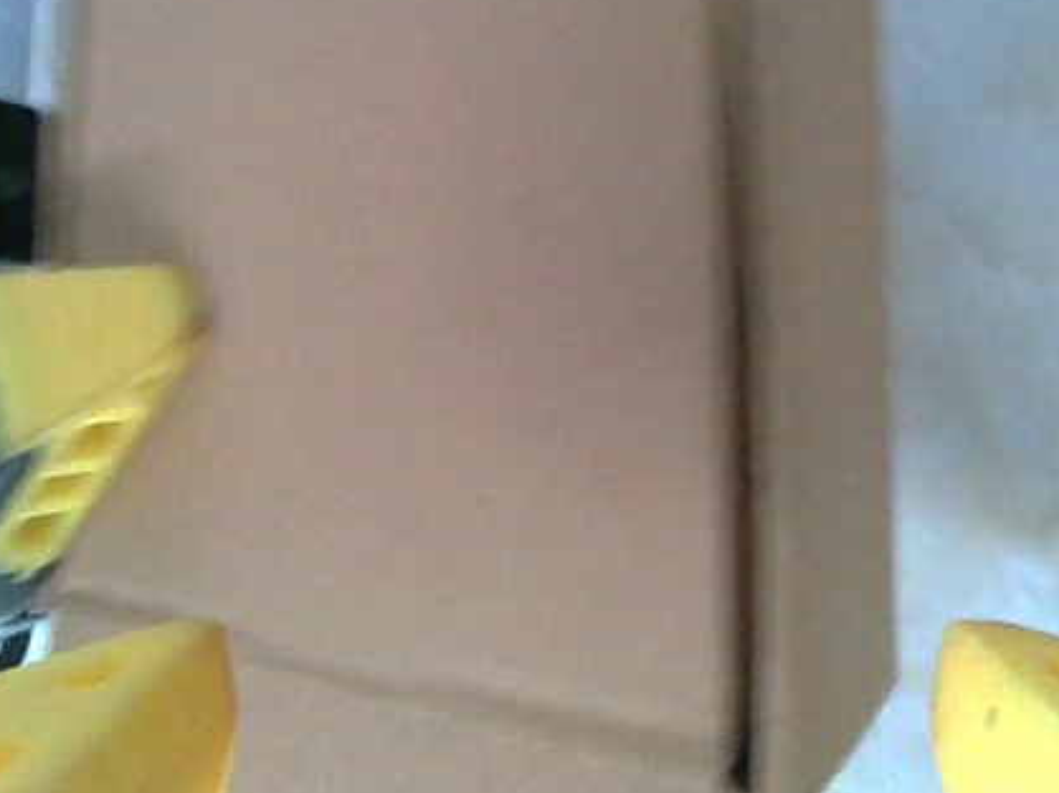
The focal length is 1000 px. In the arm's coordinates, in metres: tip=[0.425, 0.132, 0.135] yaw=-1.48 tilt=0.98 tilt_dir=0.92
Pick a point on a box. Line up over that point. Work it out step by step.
Box: at (452, 186)
Going straight down, the gripper lands at: (815, 622)
Gap right in the image: about -0.046 m
Gap up in the image: about 0.058 m
Image right, in the arm's axes = (cos(yaw), sin(yaw)) = (cos(-1.48), sin(-1.48)) = (0.091, -0.996)
Image up, in the arm's axes = (-sin(yaw), cos(yaw)) = (0.996, 0.091)
Move = gap right * image right + gap up * image up = -0.046 * (0.091, -0.996) + 0.058 * (0.996, 0.091) = (0.054, 0.051) m
Target = tip + move = (0.425, 0.132) + (0.054, 0.051) = (0.479, 0.183) m
Distance to move = sqrt(0.054^2 + 0.051^2) = 0.074 m
Lined up to begin with (within 0.02 m)? 0.074 >= 0.02, so no
